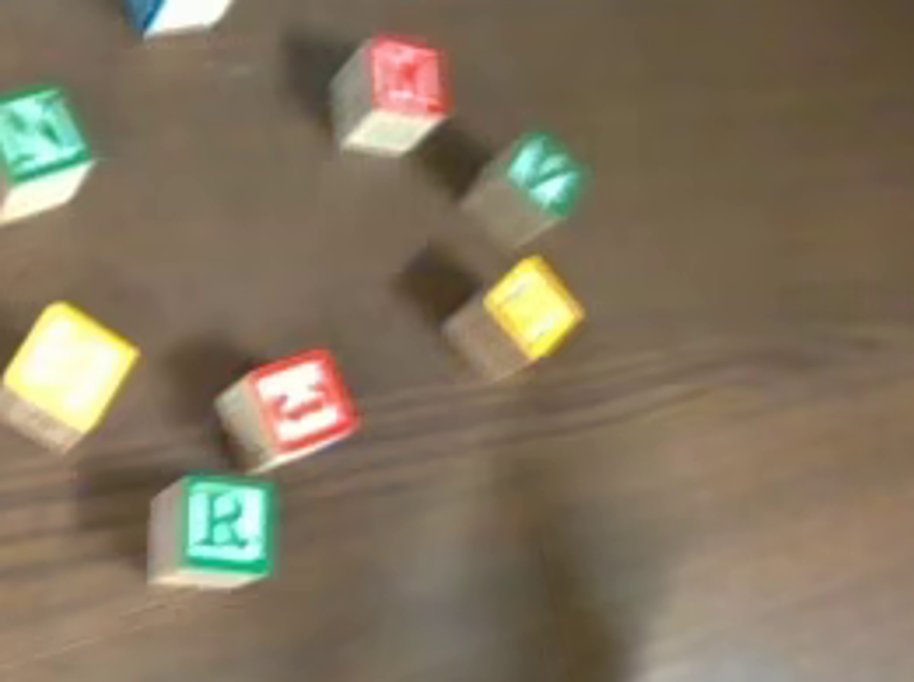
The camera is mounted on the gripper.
The yellow block seen at (71, 365) never gets reached by a sideways scan starting at the image centre if the scan goes which way, right or left? Answer: right
When handing tools across in bottom-to-top image order, which of the yellow block seen at (71, 365) or the green-topped cube seen at (22, 138) passes over first? Answer: the yellow block
